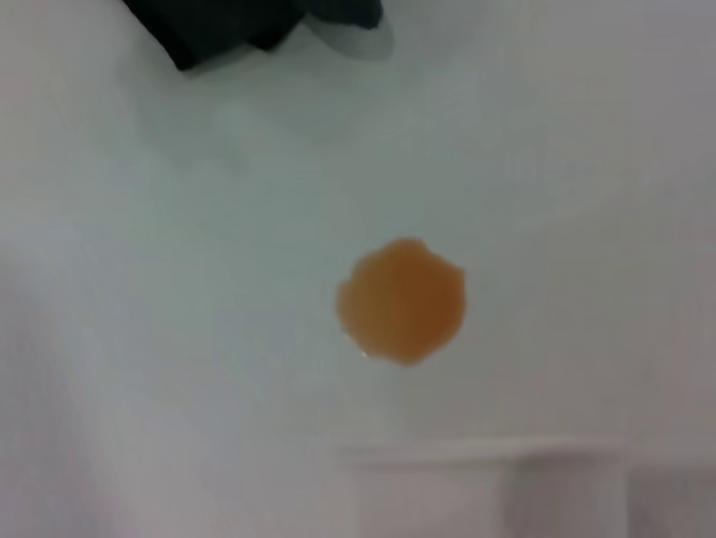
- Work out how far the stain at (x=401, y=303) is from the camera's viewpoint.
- 9.8 inches.
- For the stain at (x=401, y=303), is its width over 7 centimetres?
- No.
